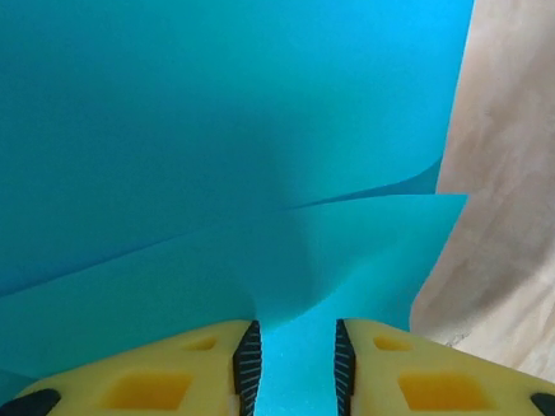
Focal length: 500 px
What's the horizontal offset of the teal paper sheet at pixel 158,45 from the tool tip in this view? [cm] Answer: 1.8 centimeters to the left
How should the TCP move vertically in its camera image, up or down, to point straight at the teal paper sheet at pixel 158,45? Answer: up
